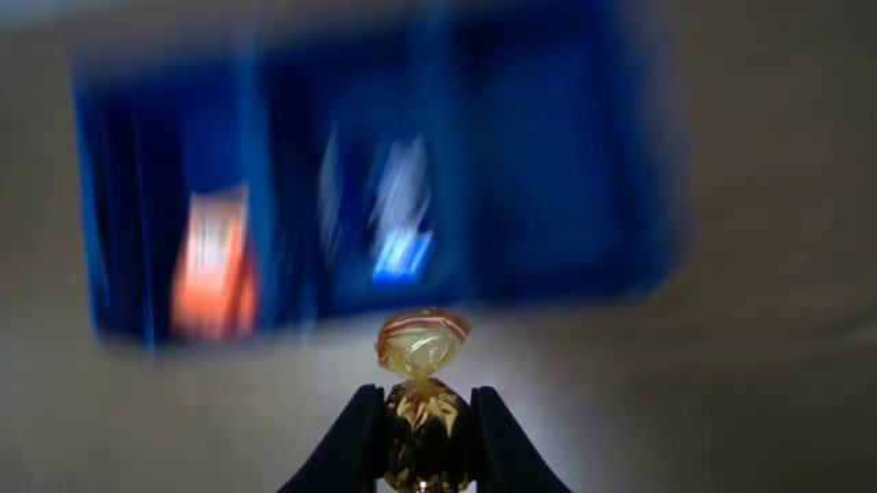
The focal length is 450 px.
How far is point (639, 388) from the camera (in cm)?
27.2
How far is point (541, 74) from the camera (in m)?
0.28
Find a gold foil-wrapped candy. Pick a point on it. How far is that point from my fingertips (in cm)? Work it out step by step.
Where the fingertips would meet: pixel (437, 388), depth ~ 9.9 cm
Gold foil-wrapped candy: pixel (422, 344), depth ~ 8.9 cm
Forward = object depth - fingertip depth = 8.9 - 9.9 = -1.0 cm
Right of the fingertips ~ -0.3 cm
Down from the fingertips ~ -1.2 cm
Total distance = sqrt(forward**2 + right**2 + down**2) = sqrt((-1.0)**2 + (-0.3)**2 + (-1.2)**2) = 1.6 cm
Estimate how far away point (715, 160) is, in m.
0.28
